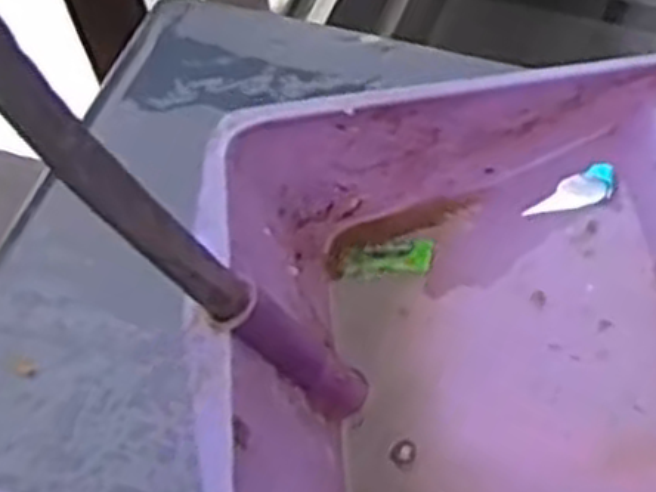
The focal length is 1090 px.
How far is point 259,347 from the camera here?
48.5 cm

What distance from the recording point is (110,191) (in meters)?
0.406

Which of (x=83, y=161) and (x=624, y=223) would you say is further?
(x=624, y=223)

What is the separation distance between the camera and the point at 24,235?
688 millimetres

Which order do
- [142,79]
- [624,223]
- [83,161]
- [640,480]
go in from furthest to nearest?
[142,79] → [624,223] → [640,480] → [83,161]

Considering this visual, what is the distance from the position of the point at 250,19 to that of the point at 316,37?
0.156 feet

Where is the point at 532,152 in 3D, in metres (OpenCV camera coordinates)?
(0.112, -0.051, 0.582)

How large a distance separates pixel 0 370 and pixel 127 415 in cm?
8.0

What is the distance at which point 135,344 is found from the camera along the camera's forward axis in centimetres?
63.3

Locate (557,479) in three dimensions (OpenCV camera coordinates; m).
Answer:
(0.104, 0.104, 0.489)

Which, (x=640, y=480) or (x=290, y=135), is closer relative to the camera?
(x=640, y=480)

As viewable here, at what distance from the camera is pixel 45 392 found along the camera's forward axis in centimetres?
62.4

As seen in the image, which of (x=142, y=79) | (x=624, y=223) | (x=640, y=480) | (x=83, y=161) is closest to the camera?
(x=83, y=161)

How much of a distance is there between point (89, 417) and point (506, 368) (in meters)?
0.226

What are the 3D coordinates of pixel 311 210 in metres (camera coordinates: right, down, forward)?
(-0.007, -0.020, 0.585)

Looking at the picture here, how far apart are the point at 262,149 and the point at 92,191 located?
15.7cm

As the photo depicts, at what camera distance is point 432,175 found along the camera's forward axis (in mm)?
579

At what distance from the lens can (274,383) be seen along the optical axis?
49.1 cm

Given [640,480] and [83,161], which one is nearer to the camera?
[83,161]

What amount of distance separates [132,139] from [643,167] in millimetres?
369

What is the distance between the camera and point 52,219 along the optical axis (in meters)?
0.691

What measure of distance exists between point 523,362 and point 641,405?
0.062 meters

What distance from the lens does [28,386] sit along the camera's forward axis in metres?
0.626
